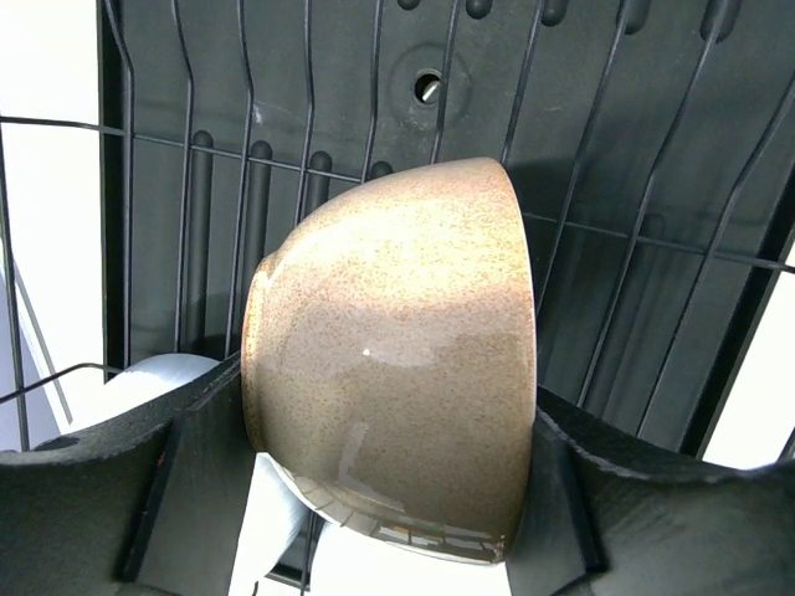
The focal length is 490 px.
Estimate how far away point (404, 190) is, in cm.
11.3
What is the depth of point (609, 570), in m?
0.068
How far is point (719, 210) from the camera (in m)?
0.193
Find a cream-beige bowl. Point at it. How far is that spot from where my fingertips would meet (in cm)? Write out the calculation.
Where the fingertips would meet: pixel (376, 359), depth ~ 14.9 cm
Cream-beige bowl: pixel (390, 325), depth ~ 9.9 cm
Forward = object depth - fingertip depth = 9.9 - 14.9 = -5.0 cm
Right of the fingertips ~ 0.5 cm
Down from the fingertips ~ -1.3 cm
Total distance = sqrt(forward**2 + right**2 + down**2) = sqrt((-5.0)**2 + 0.5**2 + (-1.3)**2) = 5.2 cm
